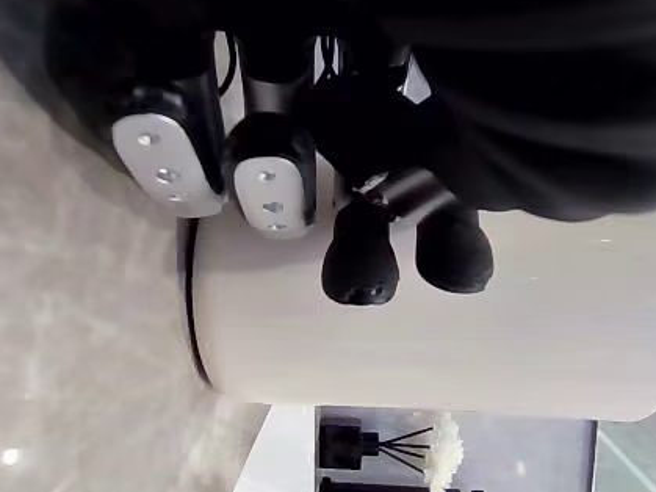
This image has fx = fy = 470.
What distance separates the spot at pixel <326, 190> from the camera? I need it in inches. 5.8
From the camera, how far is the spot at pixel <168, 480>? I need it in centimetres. 14.7
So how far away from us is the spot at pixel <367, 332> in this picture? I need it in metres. 0.147
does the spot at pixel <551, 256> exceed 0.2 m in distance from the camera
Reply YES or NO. NO.
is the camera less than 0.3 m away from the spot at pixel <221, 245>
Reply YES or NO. YES.
